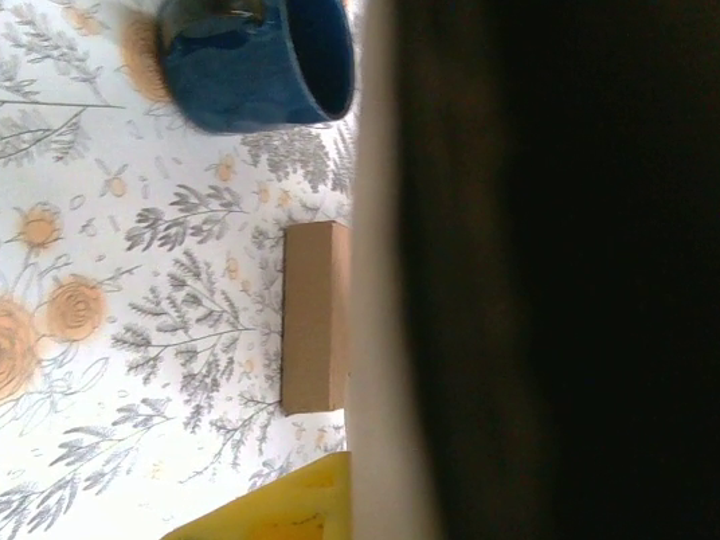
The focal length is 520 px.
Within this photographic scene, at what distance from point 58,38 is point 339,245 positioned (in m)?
0.22

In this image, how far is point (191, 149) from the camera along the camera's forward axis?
31.3 cm

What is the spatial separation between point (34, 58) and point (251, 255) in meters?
0.17

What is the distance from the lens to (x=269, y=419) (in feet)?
1.23

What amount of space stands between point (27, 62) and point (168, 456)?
200 millimetres

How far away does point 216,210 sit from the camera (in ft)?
1.09

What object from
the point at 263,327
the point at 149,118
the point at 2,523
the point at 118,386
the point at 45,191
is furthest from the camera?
the point at 263,327

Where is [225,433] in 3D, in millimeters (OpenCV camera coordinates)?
(-85, 103, 325)

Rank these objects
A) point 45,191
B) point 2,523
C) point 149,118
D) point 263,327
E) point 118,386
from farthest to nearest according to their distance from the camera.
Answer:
point 263,327
point 149,118
point 118,386
point 45,191
point 2,523

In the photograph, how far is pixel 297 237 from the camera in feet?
1.32

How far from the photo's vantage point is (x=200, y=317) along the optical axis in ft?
1.02

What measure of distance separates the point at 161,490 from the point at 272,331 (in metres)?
0.14

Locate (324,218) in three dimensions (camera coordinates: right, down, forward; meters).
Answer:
(-0.032, -0.046, 0.477)

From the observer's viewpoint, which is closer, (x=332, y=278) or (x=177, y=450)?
(x=177, y=450)

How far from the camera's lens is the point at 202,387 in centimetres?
30.8

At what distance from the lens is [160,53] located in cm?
28.9

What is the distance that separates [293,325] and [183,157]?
0.484 ft

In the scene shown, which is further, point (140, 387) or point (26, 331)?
point (140, 387)

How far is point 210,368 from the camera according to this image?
1.040 ft

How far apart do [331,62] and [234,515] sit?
1.008 feet

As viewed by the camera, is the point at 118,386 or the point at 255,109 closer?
the point at 118,386

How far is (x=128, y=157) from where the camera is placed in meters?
0.27

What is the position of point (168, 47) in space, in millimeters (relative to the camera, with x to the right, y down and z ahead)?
(-101, -117, 279)
